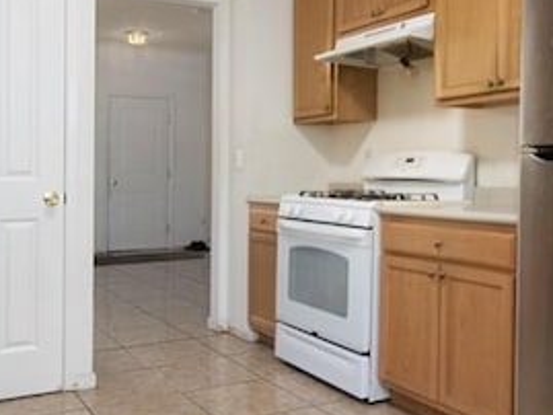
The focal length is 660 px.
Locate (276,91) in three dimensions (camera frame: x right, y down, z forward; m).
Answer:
(-0.01, -0.75, 4.15)

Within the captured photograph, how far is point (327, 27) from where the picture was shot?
382 cm

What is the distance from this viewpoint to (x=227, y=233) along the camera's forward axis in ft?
13.9

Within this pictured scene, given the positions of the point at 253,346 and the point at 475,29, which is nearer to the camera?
the point at 475,29

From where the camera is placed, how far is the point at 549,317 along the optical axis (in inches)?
81.2

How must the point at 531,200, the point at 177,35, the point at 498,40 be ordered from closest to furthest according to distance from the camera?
the point at 531,200, the point at 498,40, the point at 177,35

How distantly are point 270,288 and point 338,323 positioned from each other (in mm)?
733

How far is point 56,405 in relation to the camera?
2.97 m

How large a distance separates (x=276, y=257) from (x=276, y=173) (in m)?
0.61

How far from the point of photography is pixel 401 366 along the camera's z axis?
9.87 feet

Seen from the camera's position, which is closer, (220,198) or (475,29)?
(475,29)

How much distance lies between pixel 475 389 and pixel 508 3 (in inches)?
59.9

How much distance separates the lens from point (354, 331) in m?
3.18

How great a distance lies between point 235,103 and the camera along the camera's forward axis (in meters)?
4.13

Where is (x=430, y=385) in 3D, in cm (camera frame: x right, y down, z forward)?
(61, 70, 287)

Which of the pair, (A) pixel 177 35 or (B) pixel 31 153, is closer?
(B) pixel 31 153

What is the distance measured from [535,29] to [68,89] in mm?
2005

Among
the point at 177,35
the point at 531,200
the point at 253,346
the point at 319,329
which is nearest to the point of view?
the point at 531,200

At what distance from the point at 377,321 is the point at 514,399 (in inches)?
31.3

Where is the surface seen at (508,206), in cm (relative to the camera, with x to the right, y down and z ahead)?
(102, -2, 308)

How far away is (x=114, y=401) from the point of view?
3.04m

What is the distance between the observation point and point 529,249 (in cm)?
211

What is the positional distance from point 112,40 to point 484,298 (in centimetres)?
581
